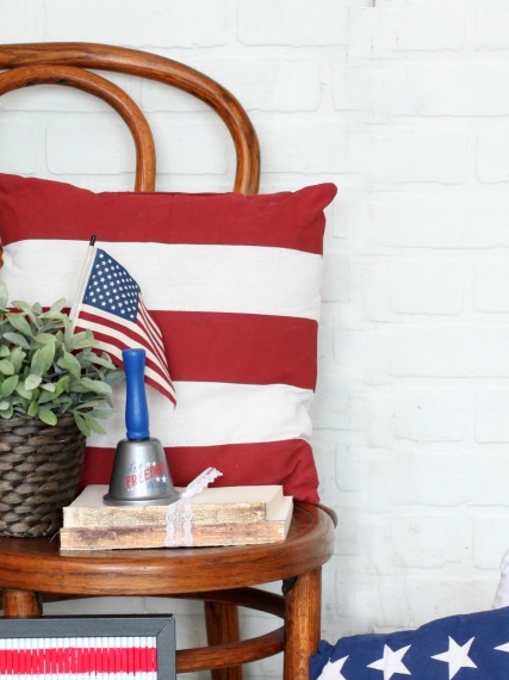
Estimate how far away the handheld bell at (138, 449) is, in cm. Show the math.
Edges: (142, 348), (141, 505)
Real size: about 15.1 cm
Size in pixels = sqrt((142 - 141)^2 + (505 - 348)^2) = 157 px
Focal length: about 3030 px
Depth = focal length * real size / size in pixels = 3030 * 15.1 / 157 = 291.4 cm
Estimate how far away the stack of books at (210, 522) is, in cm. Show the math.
Edges: (63, 518), (291, 518)
Real size: about 21.7 cm
Size in pixels = 291 - 63 = 228 px
Depth = focal length * real size / size in pixels = 3030 * 21.7 / 228 = 288.4 cm
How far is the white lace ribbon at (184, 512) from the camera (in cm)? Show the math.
Edges: (207, 467), (176, 547)
Real size: about 8.1 cm
Size in pixels = sqrt((207 - 176)^2 + (547 - 467)^2) = 86 px
Depth = focal length * real size / size in pixels = 3030 * 8.1 / 86 = 285.4 cm
